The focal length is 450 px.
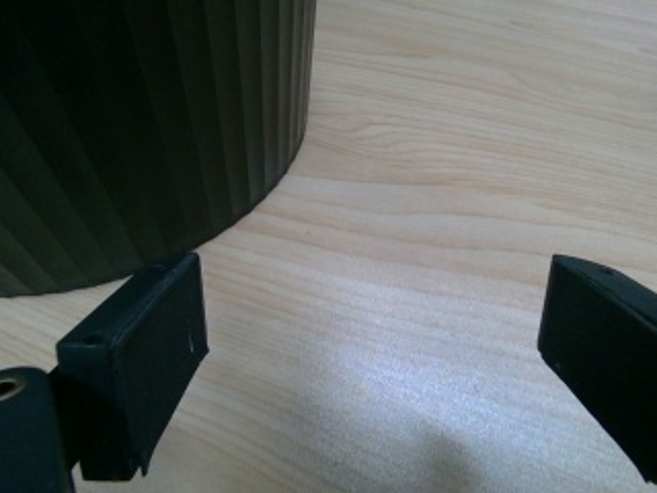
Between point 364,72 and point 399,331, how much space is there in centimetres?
14.7

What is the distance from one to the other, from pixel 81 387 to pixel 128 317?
0.037 feet

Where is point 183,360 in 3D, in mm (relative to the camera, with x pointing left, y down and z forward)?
(27, 22, 85)

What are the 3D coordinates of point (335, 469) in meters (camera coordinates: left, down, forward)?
(-0.002, 0.059, 0.117)

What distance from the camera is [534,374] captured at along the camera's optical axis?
13.5 centimetres

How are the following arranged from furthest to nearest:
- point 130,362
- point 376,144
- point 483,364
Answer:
point 376,144
point 483,364
point 130,362

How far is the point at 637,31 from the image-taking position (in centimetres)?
27.3

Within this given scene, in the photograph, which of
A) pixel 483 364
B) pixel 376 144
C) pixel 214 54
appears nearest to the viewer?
pixel 214 54

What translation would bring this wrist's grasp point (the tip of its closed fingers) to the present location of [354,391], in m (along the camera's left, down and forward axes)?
(0.003, 0.036, 0.017)

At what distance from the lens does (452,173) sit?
187mm

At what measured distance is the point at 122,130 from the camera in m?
0.11

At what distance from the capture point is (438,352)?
0.14 m

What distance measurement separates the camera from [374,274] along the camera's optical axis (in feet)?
0.51

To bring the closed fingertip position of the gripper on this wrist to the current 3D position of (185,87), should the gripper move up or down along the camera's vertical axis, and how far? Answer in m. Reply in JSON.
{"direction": "up", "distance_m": 0.047}

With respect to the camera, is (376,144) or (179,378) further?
(376,144)

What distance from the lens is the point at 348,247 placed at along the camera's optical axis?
16.1cm

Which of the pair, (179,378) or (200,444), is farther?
(200,444)

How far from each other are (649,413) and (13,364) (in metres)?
0.15

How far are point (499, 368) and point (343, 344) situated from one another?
0.159 feet

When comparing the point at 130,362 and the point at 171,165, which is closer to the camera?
the point at 130,362

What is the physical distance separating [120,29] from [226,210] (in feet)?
0.23

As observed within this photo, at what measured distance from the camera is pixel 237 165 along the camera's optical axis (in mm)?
147

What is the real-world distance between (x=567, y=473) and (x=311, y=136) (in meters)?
0.15

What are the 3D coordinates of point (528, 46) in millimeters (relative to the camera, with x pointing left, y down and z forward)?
(-116, -116, 255)

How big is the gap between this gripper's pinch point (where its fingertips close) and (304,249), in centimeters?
5.1

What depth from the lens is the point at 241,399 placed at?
127mm

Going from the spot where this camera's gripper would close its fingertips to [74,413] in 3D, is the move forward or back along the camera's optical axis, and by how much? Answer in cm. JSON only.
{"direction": "back", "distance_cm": 4.8}
